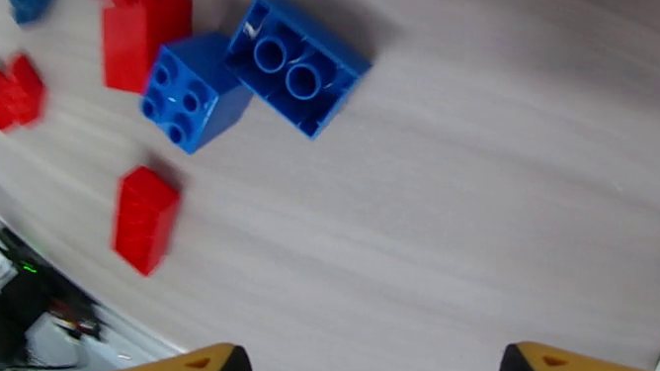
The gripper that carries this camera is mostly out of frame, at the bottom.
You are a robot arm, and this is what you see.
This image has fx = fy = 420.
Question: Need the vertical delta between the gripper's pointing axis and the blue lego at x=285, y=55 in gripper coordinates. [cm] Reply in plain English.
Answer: Shift 5.3 cm up to line up.

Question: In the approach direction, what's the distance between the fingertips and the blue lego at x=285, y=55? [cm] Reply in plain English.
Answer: The blue lego at x=285, y=55: 8.5 cm.

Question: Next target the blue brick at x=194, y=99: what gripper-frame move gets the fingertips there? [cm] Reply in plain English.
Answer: The fingertips need to go 7.1 cm left, 4.1 cm up and 7.7 cm forward.

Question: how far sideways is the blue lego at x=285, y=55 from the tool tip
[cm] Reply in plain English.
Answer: About 3.7 cm left.

